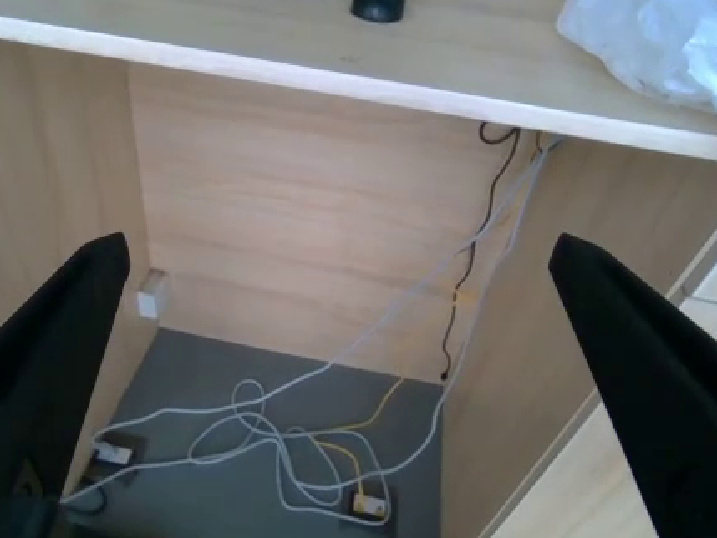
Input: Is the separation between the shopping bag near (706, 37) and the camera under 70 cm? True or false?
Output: True
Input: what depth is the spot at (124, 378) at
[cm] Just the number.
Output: 112.2
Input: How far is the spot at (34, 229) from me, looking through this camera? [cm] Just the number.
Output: 70.6
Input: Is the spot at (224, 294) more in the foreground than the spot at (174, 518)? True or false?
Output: False
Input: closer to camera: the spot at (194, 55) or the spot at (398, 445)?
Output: spot at (194, 55)
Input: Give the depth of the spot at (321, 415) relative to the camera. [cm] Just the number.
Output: 115.7
